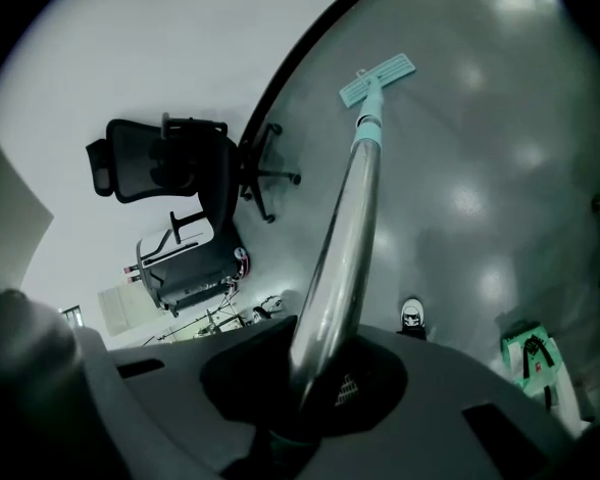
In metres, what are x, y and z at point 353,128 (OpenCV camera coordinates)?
(0.245, -0.526, 0.603)

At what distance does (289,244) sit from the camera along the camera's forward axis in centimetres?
111.8

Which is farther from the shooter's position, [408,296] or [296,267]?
[296,267]

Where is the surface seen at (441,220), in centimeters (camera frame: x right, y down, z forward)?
(54.7, -7.8, 46.1)

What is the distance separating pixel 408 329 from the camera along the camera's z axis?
0.568 metres

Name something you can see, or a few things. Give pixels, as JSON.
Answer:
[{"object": "shiny pole", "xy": [345, 222]}]

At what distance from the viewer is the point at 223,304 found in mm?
2537

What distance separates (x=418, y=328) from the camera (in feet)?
1.787

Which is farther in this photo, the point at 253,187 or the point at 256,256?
the point at 256,256

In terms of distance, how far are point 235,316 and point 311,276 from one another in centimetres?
233.4

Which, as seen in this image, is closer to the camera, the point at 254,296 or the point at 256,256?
the point at 256,256

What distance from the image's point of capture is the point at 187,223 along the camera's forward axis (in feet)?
2.838

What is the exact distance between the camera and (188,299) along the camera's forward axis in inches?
73.06

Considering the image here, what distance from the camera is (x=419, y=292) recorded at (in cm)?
57.3

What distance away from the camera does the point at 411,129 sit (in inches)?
17.40

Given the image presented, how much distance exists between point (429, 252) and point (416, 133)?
48.8cm

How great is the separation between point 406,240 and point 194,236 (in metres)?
1.764

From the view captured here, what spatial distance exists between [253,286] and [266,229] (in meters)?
0.882
